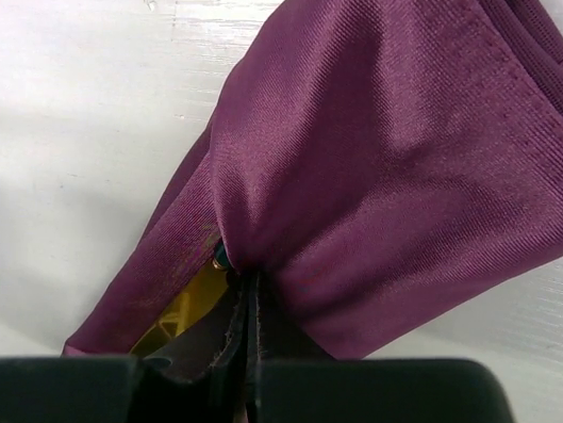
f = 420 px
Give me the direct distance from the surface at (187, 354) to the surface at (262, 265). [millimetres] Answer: approx. 53 mm
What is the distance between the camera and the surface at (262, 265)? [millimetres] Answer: approx. 129 mm
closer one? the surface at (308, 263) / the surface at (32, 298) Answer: the surface at (308, 263)
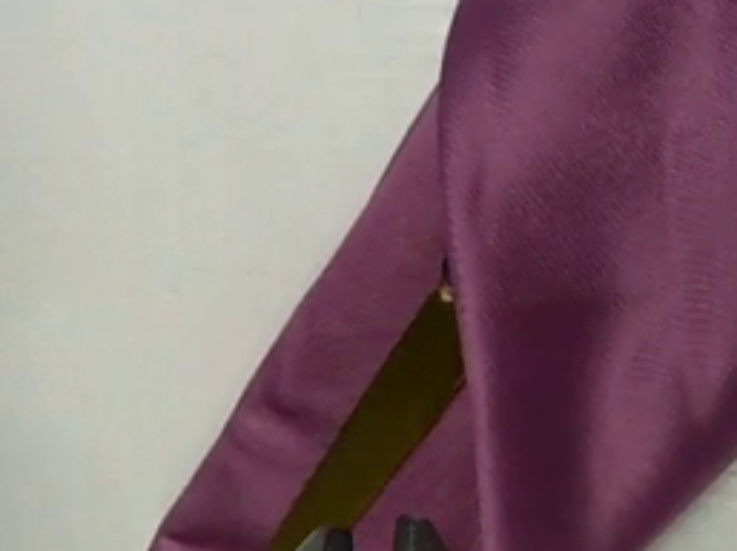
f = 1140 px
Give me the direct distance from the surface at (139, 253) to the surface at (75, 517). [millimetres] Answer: approx. 101 mm
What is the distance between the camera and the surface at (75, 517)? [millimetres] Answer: approx. 353 mm
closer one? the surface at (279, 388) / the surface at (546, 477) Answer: the surface at (546, 477)
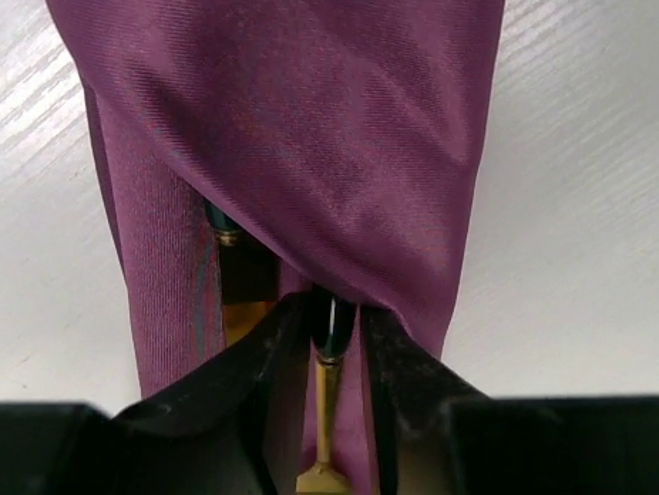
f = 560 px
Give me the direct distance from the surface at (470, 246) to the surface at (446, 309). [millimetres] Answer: approx. 19 mm
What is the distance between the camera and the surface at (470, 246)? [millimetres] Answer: approx. 157 mm
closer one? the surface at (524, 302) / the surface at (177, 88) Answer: the surface at (177, 88)
